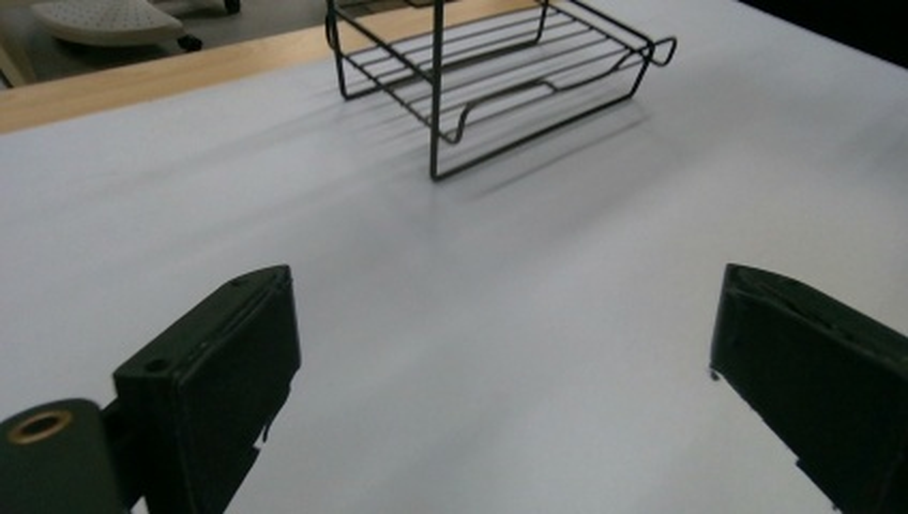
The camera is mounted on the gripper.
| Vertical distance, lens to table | 18 centimeters |
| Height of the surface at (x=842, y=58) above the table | 0 centimeters |
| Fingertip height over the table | 9 centimeters |
